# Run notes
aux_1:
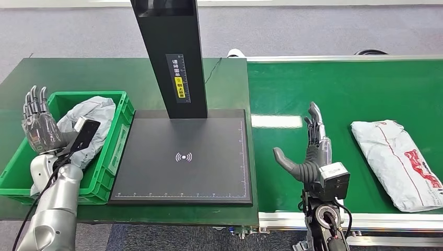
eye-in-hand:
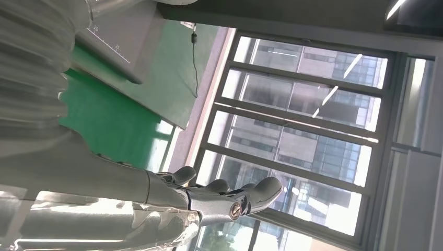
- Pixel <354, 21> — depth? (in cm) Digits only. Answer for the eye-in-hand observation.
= 35.6
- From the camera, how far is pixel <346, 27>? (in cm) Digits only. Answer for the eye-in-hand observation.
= 35.9
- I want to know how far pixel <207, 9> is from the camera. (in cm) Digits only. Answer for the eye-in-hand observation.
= 41.8
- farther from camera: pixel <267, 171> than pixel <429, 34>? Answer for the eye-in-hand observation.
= Yes.
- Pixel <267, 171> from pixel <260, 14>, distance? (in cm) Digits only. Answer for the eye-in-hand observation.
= 262.6
